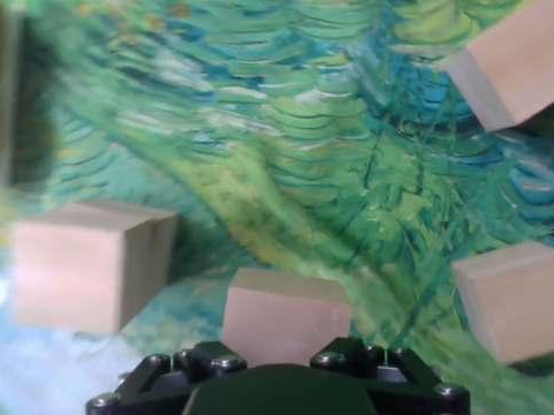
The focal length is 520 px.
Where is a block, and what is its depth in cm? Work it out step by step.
Pixel: (516, 281)
Endpoints: (506, 248), (537, 355)
Apparent size = √((537 − 506)² + (355 − 248)²) = 111 px
Real size ≈ 7.4 cm
Depth = focal length × real size ÷ apparent size = 520 × 7.4 ÷ 111 = 34.7 cm
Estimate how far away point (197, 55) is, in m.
0.38
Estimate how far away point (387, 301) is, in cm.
38.9
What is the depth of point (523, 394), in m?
0.39
